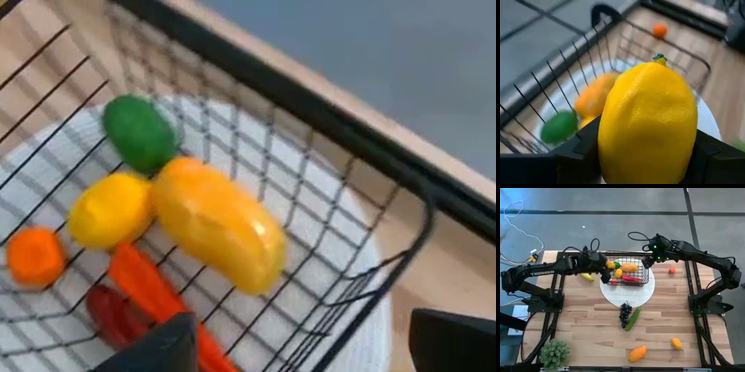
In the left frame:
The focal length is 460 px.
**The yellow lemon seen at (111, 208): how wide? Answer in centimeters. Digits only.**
6.6

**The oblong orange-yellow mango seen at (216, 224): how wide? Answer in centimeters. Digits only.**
5.9

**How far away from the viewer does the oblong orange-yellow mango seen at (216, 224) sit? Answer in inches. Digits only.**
12.0

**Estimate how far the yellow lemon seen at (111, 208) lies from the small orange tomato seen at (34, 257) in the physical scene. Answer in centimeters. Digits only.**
7.1

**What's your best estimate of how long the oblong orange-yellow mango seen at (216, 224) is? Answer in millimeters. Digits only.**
110

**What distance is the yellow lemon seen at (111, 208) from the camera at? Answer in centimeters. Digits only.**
32.5

